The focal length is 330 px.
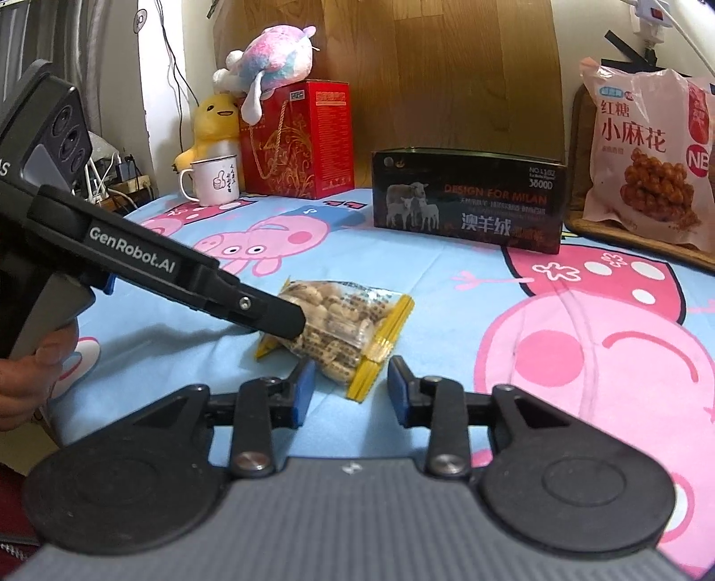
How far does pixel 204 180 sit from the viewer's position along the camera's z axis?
54.1 cm

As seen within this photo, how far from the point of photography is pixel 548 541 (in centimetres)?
3.2

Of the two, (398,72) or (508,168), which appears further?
(398,72)

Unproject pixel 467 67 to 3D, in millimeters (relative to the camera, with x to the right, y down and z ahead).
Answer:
(182, -348, 413)

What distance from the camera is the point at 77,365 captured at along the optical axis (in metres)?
0.182

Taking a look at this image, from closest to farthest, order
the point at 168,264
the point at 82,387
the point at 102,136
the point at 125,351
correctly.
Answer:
the point at 168,264 → the point at 82,387 → the point at 125,351 → the point at 102,136

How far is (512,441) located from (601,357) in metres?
0.144

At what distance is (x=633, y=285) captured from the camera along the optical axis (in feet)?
0.697

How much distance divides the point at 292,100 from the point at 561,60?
0.434 m

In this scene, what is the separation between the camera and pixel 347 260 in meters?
0.296

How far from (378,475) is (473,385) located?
0.115m

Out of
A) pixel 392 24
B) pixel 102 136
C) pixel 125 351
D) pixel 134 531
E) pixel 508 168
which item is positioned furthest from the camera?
pixel 102 136

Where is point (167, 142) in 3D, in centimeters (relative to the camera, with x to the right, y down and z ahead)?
(-50.8, -40.8, 75.6)

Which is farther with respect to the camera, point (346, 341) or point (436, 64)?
point (436, 64)

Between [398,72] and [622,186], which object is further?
[398,72]

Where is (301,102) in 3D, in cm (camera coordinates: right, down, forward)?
(-7.9, -29.8, 46.6)

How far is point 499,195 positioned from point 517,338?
165mm

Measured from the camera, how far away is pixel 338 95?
1.632 feet

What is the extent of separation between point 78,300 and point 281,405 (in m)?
0.110

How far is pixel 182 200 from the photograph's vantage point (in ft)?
2.039

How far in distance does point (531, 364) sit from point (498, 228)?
7.04 inches

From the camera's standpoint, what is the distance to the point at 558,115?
380 millimetres

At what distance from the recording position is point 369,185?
0.602m
